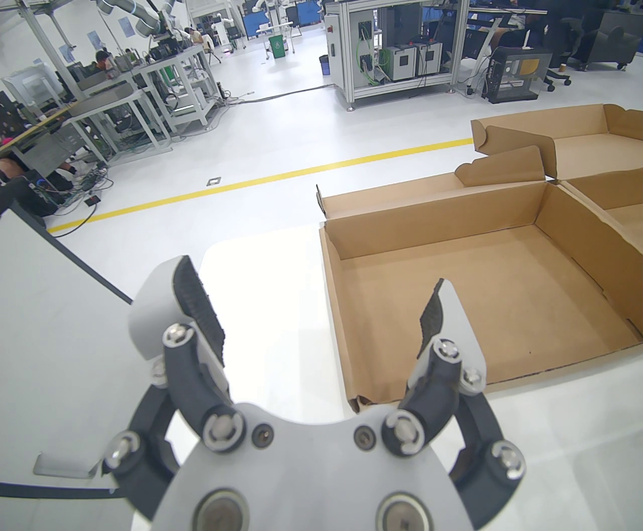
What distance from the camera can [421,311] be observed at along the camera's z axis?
0.283 m

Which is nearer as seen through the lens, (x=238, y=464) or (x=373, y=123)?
(x=238, y=464)

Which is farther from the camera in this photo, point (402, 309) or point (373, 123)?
point (373, 123)

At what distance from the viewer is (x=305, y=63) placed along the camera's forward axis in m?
3.983

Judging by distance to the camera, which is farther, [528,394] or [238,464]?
[528,394]

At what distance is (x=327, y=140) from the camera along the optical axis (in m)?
2.098

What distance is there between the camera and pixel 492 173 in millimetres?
396

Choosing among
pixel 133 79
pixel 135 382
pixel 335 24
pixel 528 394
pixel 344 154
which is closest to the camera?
pixel 528 394

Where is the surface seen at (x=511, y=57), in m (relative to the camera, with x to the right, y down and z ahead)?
(1.765, -1.827, 1.866)

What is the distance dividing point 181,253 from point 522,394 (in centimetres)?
158.5

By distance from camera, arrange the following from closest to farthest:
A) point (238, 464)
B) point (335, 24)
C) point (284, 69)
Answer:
point (238, 464) → point (335, 24) → point (284, 69)

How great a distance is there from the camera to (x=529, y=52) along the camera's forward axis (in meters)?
1.827

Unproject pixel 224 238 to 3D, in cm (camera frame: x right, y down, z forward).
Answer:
(-51.6, -18.1, 146.4)

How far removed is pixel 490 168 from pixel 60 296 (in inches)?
30.74

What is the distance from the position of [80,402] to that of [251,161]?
2.064 m

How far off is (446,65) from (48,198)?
4.175 m

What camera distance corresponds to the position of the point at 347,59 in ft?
6.992

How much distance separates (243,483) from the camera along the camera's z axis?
4.9cm

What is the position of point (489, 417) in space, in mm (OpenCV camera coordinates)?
(56, 47, 71)

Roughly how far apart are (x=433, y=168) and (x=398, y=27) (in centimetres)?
200.0

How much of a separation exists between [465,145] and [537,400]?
205.3 centimetres

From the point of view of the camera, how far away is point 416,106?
226.1 cm

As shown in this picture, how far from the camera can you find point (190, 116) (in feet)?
8.733
